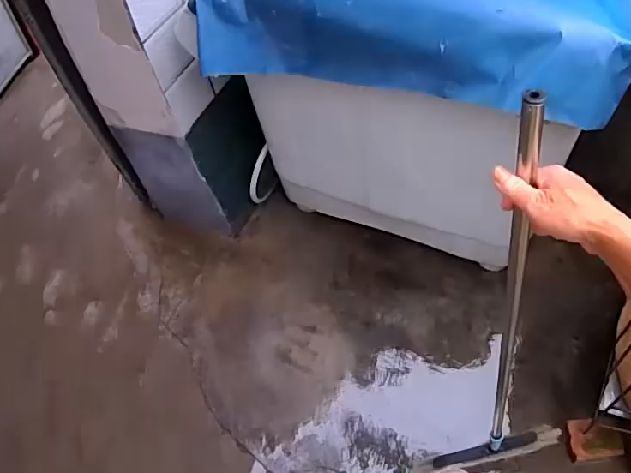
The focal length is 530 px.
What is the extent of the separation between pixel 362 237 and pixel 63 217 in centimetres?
106.7

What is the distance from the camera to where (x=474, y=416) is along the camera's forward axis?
4.093 feet

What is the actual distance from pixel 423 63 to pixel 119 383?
44.60 inches

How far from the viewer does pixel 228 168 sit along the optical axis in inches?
56.48

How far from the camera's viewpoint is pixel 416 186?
3.950ft

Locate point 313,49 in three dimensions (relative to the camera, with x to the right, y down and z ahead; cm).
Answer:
(-1.8, -32.0, 88.0)

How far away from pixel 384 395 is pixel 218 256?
63.8cm

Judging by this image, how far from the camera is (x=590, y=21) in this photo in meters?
0.662

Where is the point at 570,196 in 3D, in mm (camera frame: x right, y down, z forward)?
(205, -35, 393)

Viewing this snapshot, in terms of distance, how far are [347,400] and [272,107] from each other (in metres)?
0.732

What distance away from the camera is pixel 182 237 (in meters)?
1.611

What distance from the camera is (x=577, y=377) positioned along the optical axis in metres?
1.166

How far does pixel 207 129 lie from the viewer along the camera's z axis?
130.7 centimetres

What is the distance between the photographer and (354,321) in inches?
54.94

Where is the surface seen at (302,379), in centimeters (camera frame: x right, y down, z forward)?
(-4.4, 36.2, 133.5)

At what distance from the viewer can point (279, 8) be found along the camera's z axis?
86.4cm
